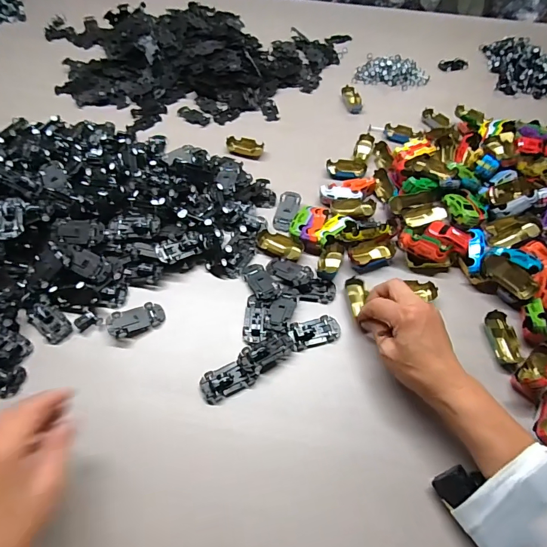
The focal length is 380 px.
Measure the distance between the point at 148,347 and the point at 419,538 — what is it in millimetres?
329

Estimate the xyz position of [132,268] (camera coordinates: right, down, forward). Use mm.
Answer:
(-184, -7, 494)

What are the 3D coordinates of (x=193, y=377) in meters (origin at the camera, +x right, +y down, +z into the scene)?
(-0.088, 0.115, 0.418)

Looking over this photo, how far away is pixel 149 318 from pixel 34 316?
0.136 metres

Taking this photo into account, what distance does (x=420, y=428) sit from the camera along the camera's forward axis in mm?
391

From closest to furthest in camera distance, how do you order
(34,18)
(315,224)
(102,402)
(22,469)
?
(22,469) < (102,402) < (315,224) < (34,18)

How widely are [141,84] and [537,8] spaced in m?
1.960

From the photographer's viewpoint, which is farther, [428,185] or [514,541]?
[428,185]

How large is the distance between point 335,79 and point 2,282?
68.8 cm

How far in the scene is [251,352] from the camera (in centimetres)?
42.0

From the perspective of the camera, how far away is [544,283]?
458 mm

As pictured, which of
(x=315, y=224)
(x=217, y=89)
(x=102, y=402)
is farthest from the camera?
(x=217, y=89)

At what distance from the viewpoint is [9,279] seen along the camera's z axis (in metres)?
0.476

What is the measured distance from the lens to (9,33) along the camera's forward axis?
85.1cm

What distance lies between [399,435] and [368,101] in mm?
604

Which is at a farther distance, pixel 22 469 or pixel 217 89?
pixel 217 89

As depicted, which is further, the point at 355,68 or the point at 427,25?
the point at 427,25

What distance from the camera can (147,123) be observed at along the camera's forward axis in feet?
2.227

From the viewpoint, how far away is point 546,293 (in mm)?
458

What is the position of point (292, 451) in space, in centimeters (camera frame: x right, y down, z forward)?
(1.9, 17.7, 37.9)

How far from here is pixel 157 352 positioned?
433mm

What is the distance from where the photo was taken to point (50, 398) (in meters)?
0.316

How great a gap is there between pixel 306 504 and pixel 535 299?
355 mm
